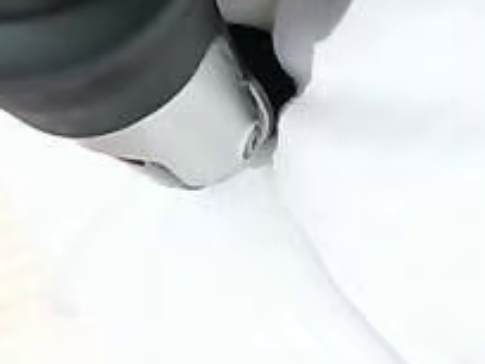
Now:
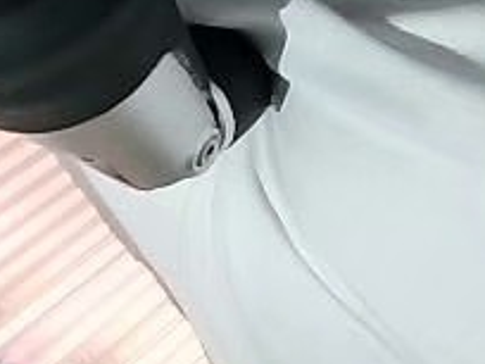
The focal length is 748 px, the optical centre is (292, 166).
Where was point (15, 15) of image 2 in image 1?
on the gripper
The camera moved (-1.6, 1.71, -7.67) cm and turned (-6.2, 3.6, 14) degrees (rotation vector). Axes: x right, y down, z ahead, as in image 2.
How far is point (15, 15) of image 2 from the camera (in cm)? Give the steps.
Same point in image 1: it moves with the camera, so can't triangulate
Depth ~ 6.5 cm
